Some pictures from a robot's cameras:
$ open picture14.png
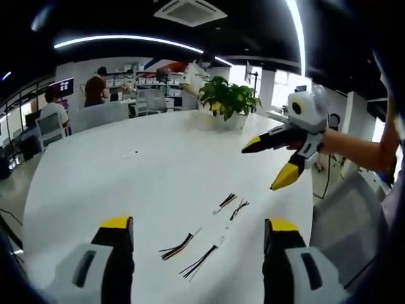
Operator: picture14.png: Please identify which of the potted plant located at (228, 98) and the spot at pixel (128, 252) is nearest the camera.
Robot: spot at pixel (128, 252)
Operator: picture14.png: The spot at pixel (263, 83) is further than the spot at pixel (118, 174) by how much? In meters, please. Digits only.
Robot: 4.283
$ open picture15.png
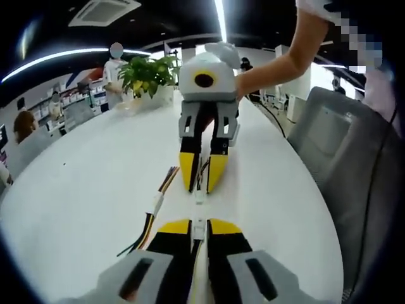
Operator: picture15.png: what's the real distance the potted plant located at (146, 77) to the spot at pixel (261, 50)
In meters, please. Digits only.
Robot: 5.652
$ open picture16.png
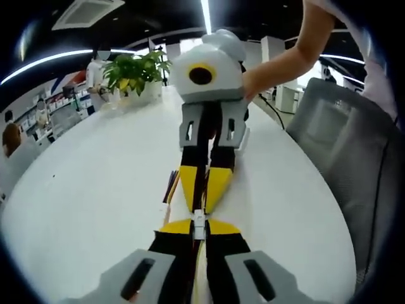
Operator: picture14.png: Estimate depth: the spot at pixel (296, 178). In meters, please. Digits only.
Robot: 0.169
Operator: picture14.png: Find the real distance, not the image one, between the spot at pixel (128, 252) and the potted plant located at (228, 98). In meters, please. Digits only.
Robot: 0.763
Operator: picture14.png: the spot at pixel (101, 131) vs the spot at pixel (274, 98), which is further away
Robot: spot at pixel (274, 98)
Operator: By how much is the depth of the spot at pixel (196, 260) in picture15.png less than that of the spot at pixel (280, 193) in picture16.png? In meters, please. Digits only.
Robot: 0.052
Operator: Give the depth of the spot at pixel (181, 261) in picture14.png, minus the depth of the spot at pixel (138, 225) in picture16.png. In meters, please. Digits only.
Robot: 0.039
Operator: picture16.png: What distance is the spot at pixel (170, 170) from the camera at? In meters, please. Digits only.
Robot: 0.196
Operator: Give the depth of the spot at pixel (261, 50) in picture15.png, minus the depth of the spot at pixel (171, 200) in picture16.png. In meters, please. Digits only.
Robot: 3.520
